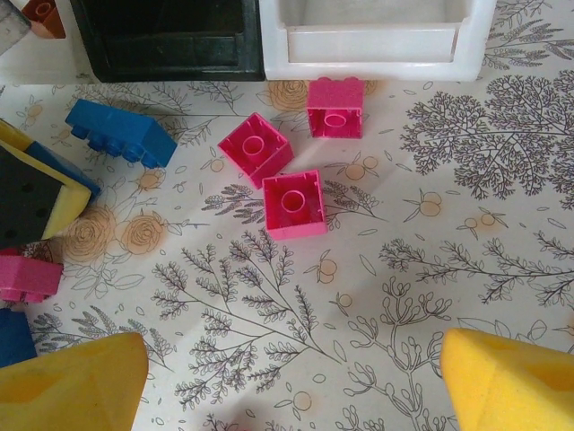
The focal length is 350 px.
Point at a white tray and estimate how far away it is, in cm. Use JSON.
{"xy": [365, 39], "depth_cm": 19.3}
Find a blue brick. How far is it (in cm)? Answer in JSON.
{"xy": [117, 132], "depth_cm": 21.6}
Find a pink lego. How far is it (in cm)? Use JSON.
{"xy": [256, 147], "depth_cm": 21.1}
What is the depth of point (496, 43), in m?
0.224
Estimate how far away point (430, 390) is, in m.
0.168
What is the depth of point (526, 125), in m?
0.203
